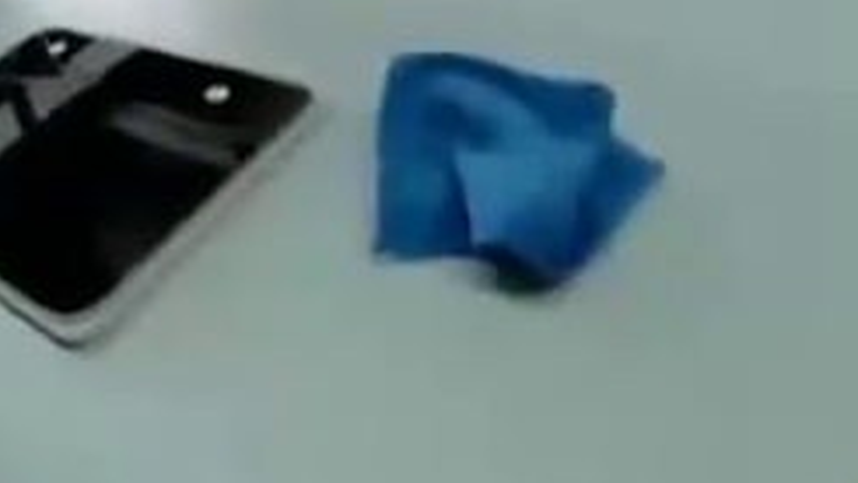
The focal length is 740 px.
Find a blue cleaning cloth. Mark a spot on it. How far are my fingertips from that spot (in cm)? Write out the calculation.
Where the fingertips would meet: at (432, 481), depth ~ 12.8 cm
Blue cleaning cloth: at (506, 166), depth ~ 26.0 cm
Ahead = object depth - fingertip depth = 26.0 - 12.8 = 13.2 cm
Right of the fingertips ~ 3.7 cm
Down from the fingertips ~ -6.0 cm
Straight-line distance = sqrt(ahead**2 + right**2 + down**2) = sqrt(13.2**2 + 3.7**2 + (-6.0)**2) = 15.0 cm
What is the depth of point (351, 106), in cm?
33.6
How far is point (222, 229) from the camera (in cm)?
28.2
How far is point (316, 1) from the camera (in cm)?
42.6
